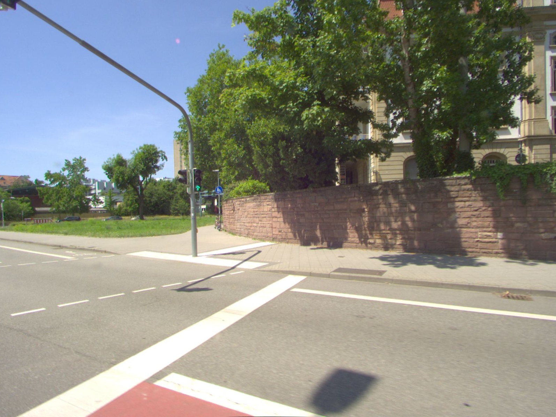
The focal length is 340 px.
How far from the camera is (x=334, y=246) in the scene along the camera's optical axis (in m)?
13.6

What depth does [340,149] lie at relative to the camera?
43.6 feet

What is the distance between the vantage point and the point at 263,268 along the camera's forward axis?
9.90 metres

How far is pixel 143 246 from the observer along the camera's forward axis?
15.9 meters

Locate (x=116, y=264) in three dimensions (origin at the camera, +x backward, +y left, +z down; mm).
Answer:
(-10890, 5240, 1762)

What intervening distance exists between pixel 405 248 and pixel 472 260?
2.13m

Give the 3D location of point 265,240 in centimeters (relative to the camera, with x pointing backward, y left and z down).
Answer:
(-1732, 63, 157)

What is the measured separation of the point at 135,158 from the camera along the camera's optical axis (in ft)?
160

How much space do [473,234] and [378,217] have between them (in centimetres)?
296

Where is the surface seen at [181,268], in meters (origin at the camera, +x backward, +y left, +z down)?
(-10.29, 2.96, 1.75)

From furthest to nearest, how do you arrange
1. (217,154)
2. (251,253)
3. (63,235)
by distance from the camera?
(217,154) > (63,235) > (251,253)

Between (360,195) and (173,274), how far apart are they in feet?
23.6

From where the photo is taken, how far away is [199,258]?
12.1 metres

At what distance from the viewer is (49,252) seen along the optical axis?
14.7 metres

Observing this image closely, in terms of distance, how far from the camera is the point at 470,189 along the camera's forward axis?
10.4m

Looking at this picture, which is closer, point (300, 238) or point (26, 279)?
point (26, 279)

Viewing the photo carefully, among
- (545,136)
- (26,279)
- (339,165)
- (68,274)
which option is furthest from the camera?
(545,136)

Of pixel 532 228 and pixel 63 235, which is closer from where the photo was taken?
pixel 532 228

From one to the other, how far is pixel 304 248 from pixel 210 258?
3717 millimetres

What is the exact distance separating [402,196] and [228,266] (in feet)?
20.3

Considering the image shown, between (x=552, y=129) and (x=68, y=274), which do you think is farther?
(x=552, y=129)

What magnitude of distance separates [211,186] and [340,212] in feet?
106

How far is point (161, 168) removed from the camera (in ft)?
165
